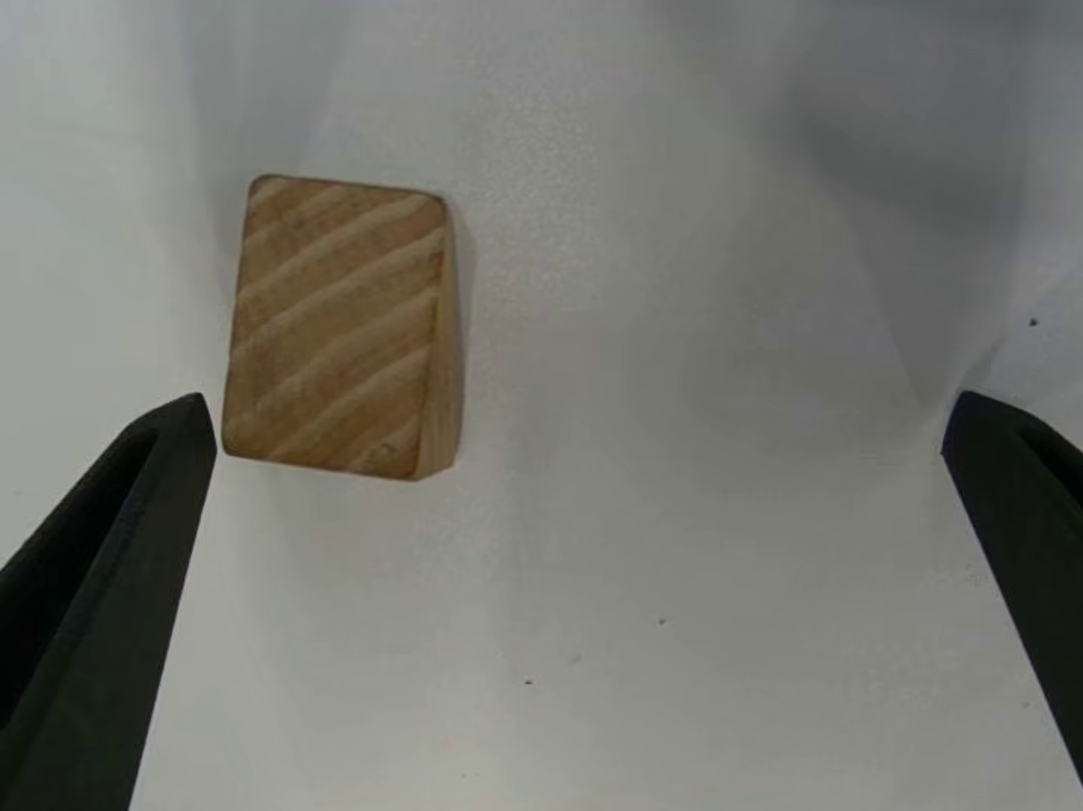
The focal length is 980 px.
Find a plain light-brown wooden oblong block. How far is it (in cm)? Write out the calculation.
Location: (339, 328)
Edge pixels: (335, 471), (365, 184)
Apparent size = √((365 - 335)² + (471 - 184)²) = 289 px
True size ≈ 3.5 cm
Distance = focal length · true size / apparent size = 980 · 3.5 / 289 = 11.9 cm
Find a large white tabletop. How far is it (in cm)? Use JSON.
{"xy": [718, 666], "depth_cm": 18.6}
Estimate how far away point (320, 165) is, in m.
0.118
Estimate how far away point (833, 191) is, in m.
0.109
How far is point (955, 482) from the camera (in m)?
0.132
